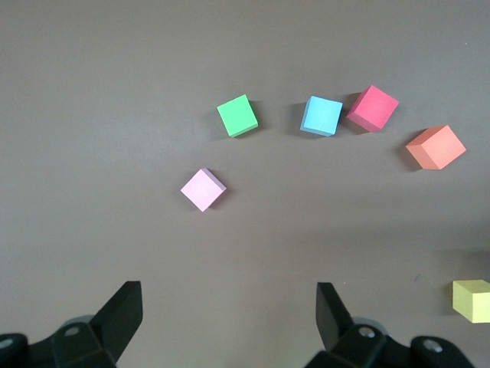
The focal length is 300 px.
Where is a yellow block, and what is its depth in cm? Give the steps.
Position in the image: (470, 293)
Opposite edges: (471, 280), (471, 321)
Size in pixels = 321 - 280 = 41 px
Actual size ~ 8.0 cm
Depth = focal length * actual size / size in pixels = 300 * 8.0 / 41 = 58.5 cm
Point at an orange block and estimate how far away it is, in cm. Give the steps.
Position in the image: (438, 146)
Opposite edges: (423, 131), (448, 163)
Size in pixels = sqrt((448 - 423)**2 + (163 - 131)**2) = 41 px
Actual size ~ 8.1 cm
Depth = focal length * actual size / size in pixels = 300 * 8.1 / 41 = 59.3 cm
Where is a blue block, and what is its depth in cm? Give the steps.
Position in the image: (322, 113)
Opposite edges: (317, 134), (325, 99)
Size in pixels = sqrt((325 - 317)**2 + (134 - 99)**2) = 36 px
Actual size ~ 6.7 cm
Depth = focal length * actual size / size in pixels = 300 * 6.7 / 36 = 55.8 cm
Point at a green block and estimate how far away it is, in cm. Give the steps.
Position in the image: (239, 118)
Opposite edges: (231, 101), (244, 131)
Size in pixels = sqrt((244 - 231)**2 + (131 - 101)**2) = 33 px
Actual size ~ 6.4 cm
Depth = focal length * actual size / size in pixels = 300 * 6.4 / 33 = 58.2 cm
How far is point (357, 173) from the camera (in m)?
0.625
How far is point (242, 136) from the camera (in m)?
0.630
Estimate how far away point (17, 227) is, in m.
0.671
